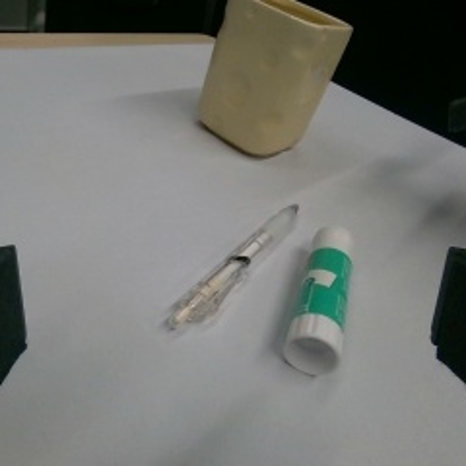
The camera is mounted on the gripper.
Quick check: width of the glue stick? About 0.024 m.
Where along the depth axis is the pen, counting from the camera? About 0.203 m.
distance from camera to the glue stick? About 0.190 m.
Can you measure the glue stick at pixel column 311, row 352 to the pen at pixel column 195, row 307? About 0.057 m.
